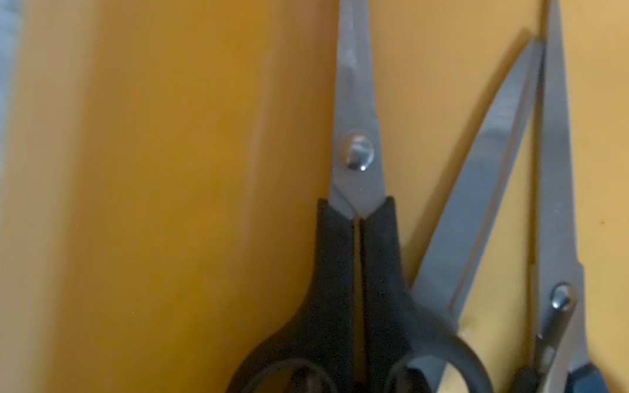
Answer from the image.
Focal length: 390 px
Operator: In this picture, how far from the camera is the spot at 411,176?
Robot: 11 centimetres
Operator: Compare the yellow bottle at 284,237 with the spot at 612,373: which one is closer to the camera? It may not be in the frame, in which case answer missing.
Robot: missing
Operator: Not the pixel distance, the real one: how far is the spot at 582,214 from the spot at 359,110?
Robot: 7 centimetres
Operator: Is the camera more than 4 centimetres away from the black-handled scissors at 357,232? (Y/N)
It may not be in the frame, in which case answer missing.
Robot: Y
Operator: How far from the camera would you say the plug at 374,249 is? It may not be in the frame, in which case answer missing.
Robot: missing
